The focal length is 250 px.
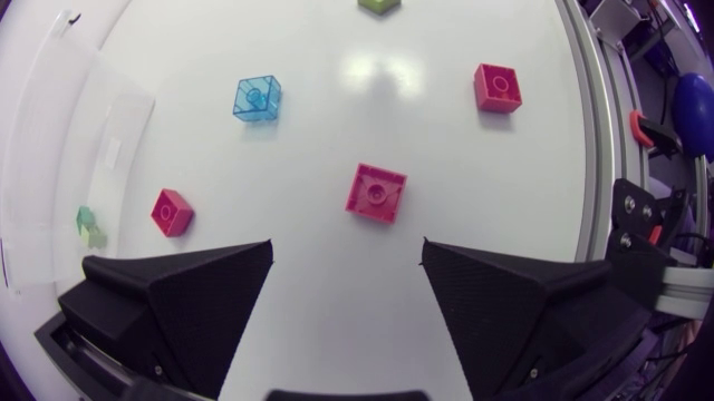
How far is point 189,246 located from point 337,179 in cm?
15.1

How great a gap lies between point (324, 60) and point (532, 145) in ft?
0.625

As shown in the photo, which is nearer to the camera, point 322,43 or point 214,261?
point 214,261

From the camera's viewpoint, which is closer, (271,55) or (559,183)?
(559,183)

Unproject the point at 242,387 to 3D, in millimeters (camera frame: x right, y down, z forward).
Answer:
(-100, 198, 168)

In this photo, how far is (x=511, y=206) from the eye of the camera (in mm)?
161

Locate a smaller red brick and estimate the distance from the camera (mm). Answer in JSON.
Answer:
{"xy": [173, 212], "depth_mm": 183}

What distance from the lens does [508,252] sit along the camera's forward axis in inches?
6.17

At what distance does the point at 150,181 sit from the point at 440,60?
31.0 centimetres

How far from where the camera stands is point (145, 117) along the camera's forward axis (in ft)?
0.753

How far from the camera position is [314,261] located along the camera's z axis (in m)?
0.177

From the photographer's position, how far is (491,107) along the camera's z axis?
0.546 ft

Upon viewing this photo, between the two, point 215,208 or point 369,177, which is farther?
point 215,208

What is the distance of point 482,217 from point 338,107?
5.41 inches

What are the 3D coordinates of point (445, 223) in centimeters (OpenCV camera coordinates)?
(7.0, 2.9, 16.8)

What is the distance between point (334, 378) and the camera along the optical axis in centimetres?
16.0

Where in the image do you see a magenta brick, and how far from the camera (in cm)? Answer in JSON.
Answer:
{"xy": [375, 192], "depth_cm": 16.3}

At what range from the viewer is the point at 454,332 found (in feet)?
0.242

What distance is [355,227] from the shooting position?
17.6 cm

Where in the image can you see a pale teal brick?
[90,223]
